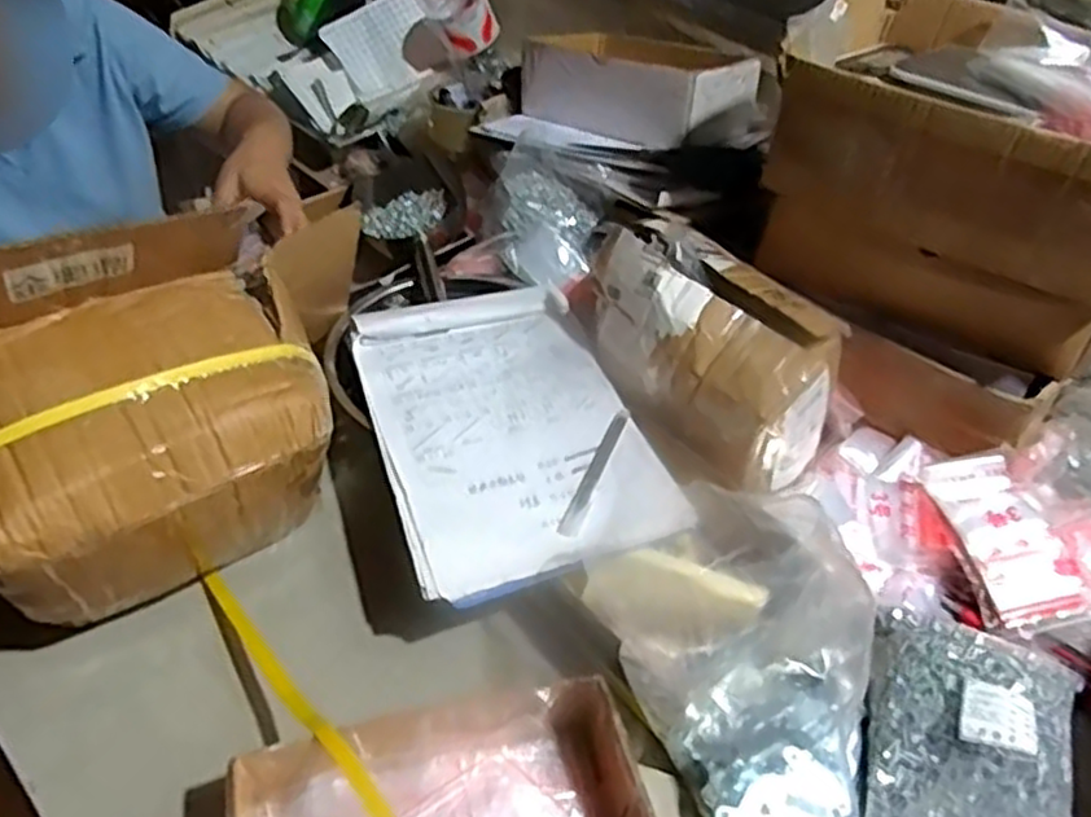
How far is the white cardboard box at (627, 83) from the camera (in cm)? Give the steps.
Opposite edges: (522, 71), (756, 103)
True span ≈ 28.7 cm
Apparent span = √((756 - 522)² + (103 - 71)²) = 236 px
Focal length ≈ 840 px
Depth = focal length × true span / apparent span = 840 × 28.7 / 236 = 102.2 cm
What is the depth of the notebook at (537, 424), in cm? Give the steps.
Opposite edges: (424, 303), (509, 593)
True span ≈ 26.1 cm
Apparent span = √((509 - 424)² + (593 - 303)²) = 302 px
Depth = focal length × true span / apparent span = 840 × 26.1 / 302 = 72.6 cm
